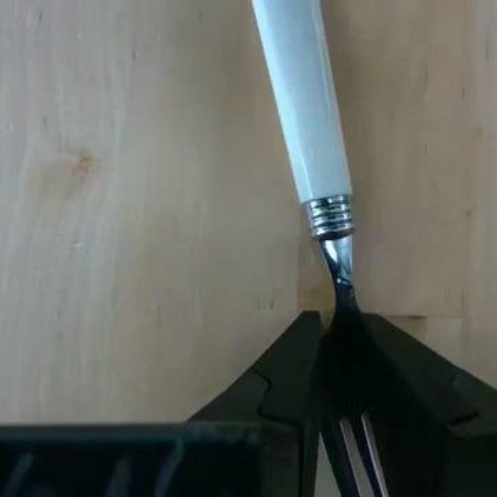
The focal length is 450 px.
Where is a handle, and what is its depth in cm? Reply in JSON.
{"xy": [304, 124], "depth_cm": 8.9}
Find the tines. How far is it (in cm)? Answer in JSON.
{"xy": [341, 442], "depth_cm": 9.0}
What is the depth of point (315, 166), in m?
0.089
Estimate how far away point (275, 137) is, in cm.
9.2
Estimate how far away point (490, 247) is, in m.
0.096
